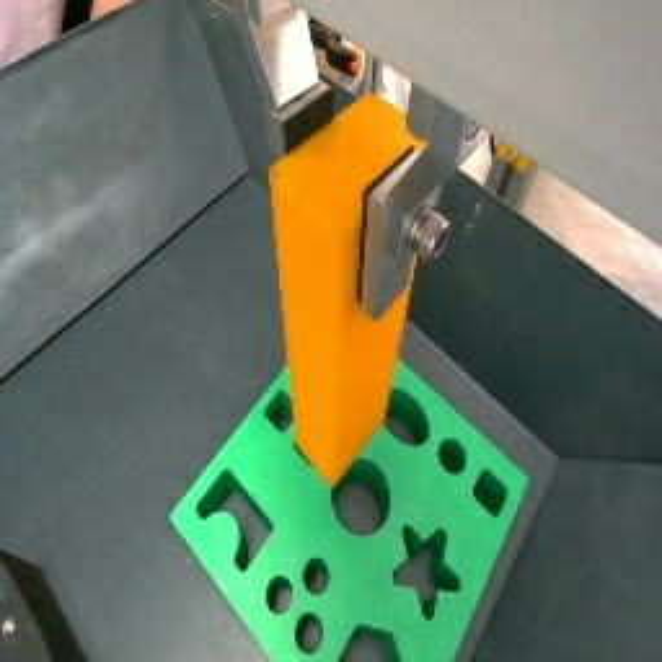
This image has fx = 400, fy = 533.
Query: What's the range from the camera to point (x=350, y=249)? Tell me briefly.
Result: The distance from the camera to point (x=350, y=249) is 12.5 centimetres.
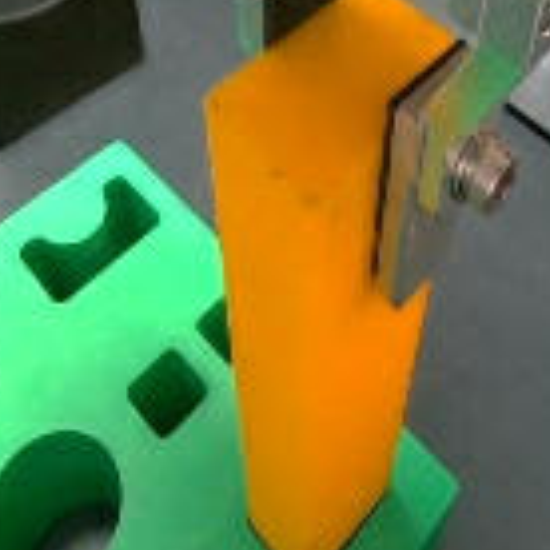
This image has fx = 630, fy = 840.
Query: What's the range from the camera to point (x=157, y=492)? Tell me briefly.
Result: The distance from the camera to point (x=157, y=492) is 24.4 centimetres.
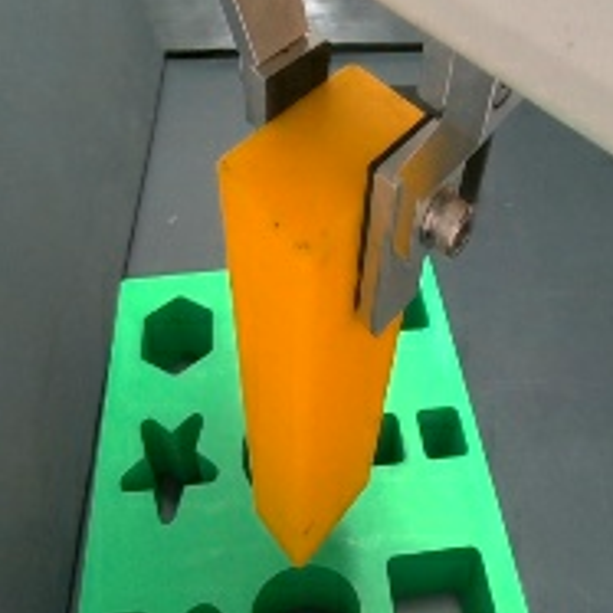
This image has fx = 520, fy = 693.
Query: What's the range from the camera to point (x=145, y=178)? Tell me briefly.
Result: The distance from the camera to point (x=145, y=178) is 52.0 centimetres.
